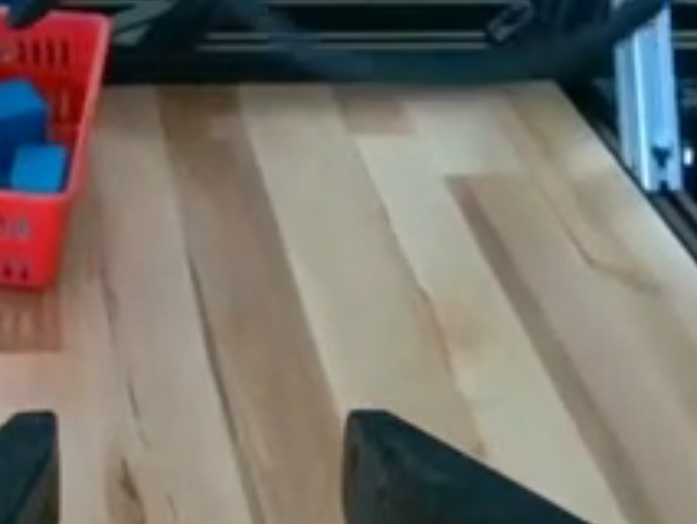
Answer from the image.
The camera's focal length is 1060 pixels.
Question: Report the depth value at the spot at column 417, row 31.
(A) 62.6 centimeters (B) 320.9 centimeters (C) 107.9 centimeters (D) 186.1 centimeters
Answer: A

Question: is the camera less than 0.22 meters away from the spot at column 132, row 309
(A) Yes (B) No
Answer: B

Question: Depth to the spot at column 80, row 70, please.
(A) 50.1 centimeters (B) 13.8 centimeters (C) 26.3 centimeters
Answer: A

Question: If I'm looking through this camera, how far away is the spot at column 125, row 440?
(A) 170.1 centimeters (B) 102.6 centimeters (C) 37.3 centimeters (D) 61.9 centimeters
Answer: C

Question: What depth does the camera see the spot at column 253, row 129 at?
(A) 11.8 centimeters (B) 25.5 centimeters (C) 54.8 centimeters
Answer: C

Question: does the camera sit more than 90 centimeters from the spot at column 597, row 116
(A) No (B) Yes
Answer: A

